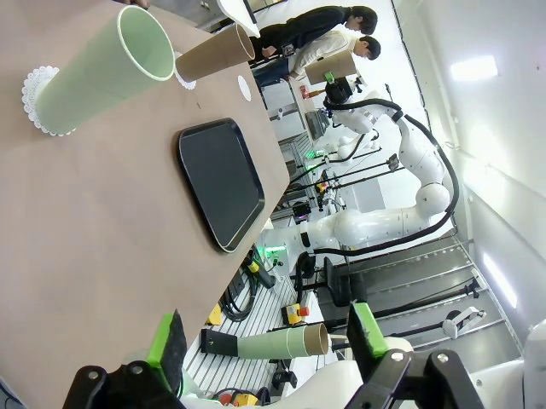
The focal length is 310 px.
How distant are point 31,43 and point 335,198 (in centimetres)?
244.8

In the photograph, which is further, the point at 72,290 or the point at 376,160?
the point at 376,160

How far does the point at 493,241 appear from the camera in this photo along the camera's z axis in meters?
2.955

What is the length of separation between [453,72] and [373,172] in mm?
1732

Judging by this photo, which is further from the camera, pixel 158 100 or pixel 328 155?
pixel 328 155

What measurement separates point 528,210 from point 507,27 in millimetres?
1635

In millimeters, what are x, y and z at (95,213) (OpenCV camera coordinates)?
(-215, 5, 335)

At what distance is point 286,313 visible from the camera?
3.888 ft

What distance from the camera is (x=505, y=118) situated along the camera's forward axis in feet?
7.187

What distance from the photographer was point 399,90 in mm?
3170

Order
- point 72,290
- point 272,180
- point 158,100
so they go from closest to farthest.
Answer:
point 72,290
point 158,100
point 272,180

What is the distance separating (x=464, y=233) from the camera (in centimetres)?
368.0

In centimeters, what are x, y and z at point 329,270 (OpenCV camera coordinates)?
(53.5, 58.2, 288.0)

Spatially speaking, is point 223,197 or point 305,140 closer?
point 223,197

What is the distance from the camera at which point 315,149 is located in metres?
2.445

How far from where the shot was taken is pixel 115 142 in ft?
1.289

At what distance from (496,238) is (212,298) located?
352.6 centimetres

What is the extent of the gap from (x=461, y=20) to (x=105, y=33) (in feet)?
10.982

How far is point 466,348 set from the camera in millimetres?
2383

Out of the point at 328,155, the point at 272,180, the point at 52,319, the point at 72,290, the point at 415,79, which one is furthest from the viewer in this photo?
the point at 415,79

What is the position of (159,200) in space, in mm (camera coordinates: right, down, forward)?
(-178, -14, 465)

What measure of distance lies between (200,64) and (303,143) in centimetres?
182.3

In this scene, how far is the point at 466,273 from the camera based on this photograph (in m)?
3.261
